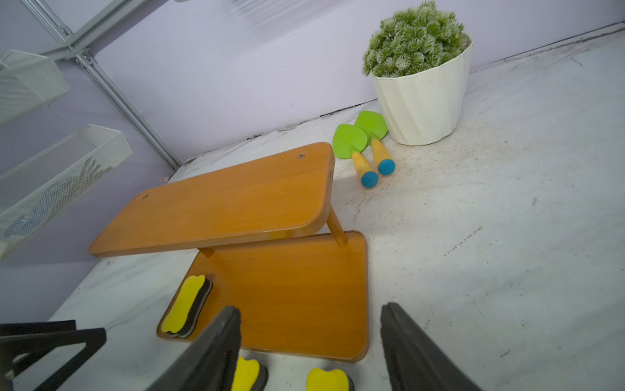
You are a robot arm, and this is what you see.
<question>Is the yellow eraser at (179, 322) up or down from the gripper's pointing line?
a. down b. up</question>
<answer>a.</answer>
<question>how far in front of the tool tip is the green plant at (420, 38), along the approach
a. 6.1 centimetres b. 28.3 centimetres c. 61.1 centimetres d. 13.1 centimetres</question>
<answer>b.</answer>
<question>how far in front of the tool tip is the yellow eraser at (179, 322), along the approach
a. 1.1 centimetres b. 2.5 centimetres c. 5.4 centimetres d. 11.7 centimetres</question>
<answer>d.</answer>
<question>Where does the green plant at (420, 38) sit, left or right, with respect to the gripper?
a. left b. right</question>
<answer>b.</answer>
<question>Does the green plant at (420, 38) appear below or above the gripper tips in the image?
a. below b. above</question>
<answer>b.</answer>
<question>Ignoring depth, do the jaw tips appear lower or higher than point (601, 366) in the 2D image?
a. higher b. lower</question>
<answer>a.</answer>
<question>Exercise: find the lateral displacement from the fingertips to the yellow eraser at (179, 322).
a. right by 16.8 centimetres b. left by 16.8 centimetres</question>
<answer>b.</answer>
